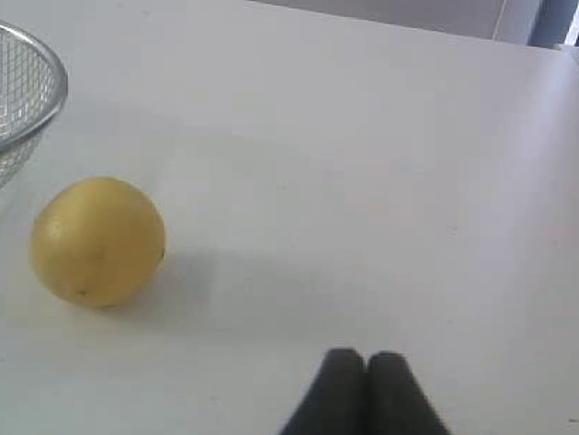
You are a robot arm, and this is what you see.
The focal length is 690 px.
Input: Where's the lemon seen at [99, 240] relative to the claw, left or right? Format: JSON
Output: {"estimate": "left"}
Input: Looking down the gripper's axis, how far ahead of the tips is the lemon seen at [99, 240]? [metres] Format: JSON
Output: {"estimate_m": 0.189}
